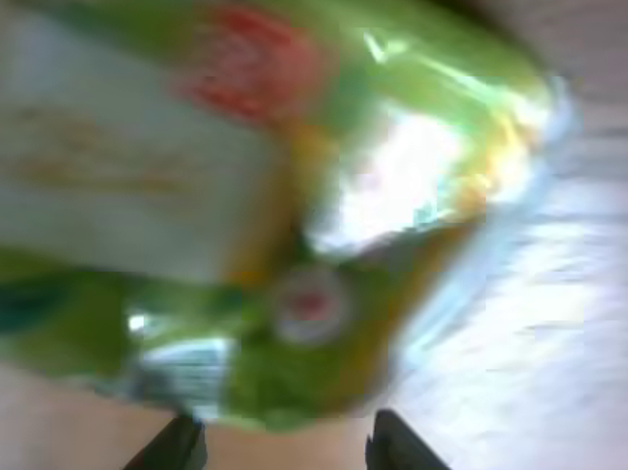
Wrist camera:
Q: Given the gripper's current pointing direction, how far ahead of the fingertips is the green packet?
A: Approx. 2.8 cm.
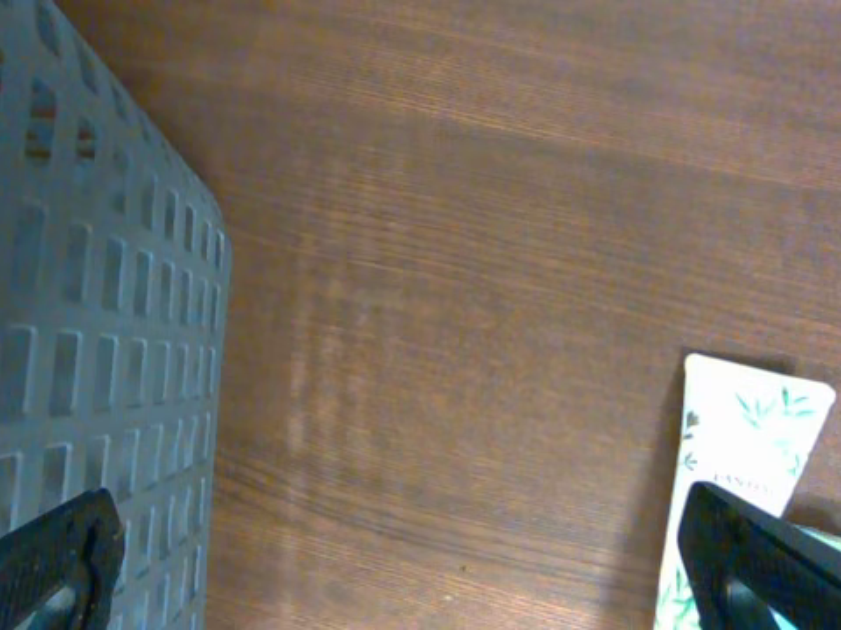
Q: Given the gripper's current pointing direction, how far ahead of the fingertips is the grey perforated bin near 35,357?
A: Approx. 7.2 cm.
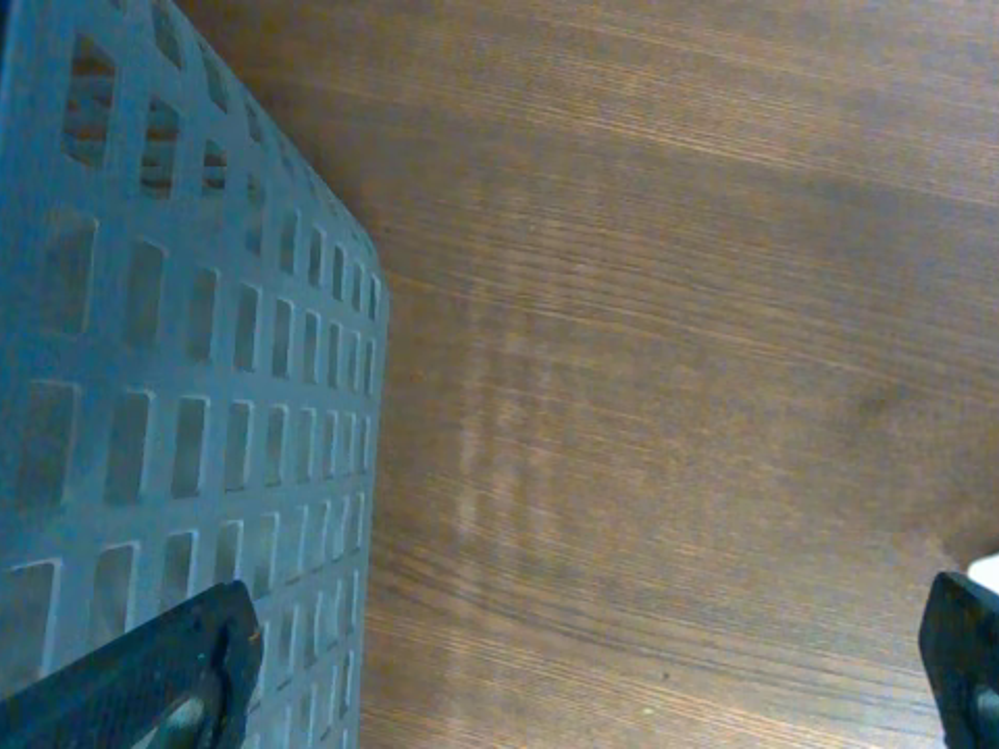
Q: Given the gripper's current pointing direction, how far ahead of the fingertips is the grey perforated bin near 161,304?
A: Approx. 8.6 cm.
